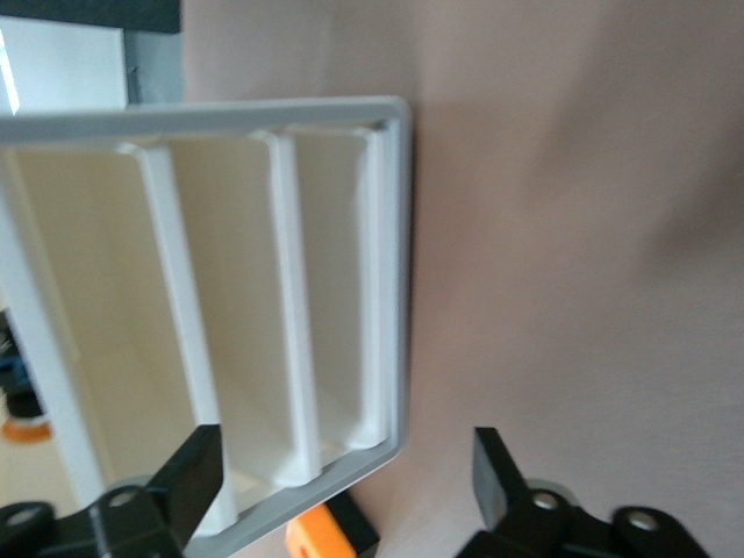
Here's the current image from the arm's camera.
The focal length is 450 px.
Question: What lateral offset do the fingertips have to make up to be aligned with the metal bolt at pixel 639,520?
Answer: 0.067 m to the right

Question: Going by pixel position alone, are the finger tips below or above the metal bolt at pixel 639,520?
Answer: above

